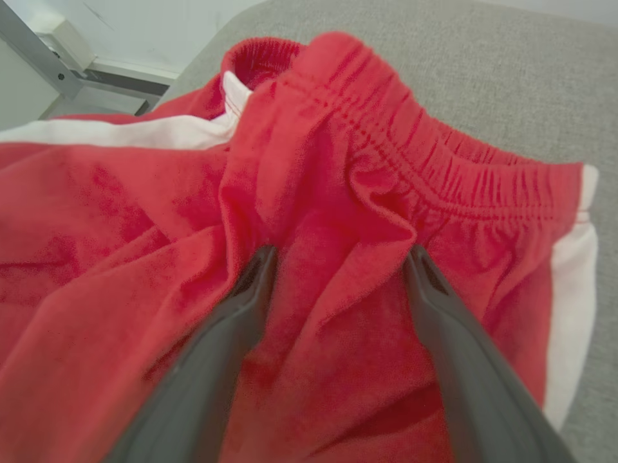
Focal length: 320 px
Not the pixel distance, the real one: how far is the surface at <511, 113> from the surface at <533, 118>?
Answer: 0.011 meters
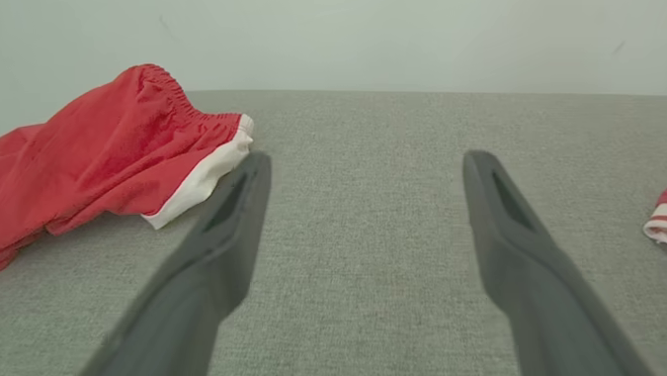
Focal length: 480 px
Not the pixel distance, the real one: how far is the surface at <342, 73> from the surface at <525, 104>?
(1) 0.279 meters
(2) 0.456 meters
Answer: (1) 0.279 meters
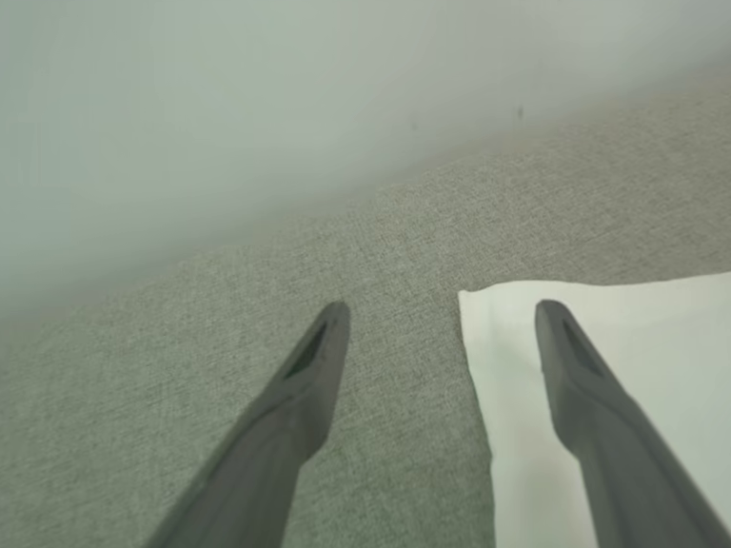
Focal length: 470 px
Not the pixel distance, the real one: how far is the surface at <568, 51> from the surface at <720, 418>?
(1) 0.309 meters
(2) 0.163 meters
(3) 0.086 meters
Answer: (1) 0.309 meters
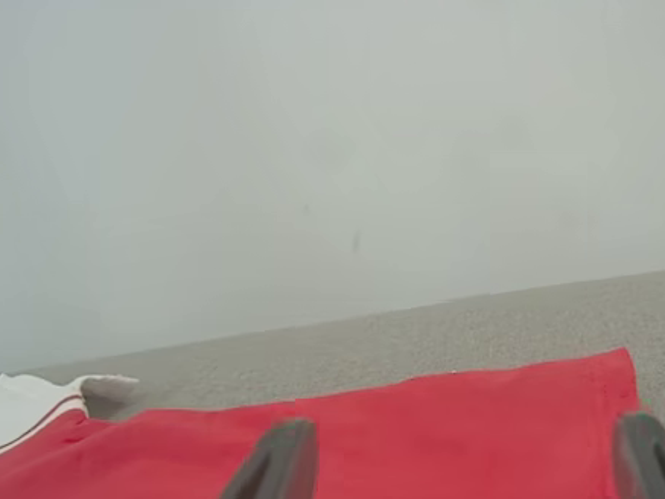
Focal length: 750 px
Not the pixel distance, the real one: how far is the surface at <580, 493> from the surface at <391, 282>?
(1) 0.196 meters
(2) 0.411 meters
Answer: (2) 0.411 meters
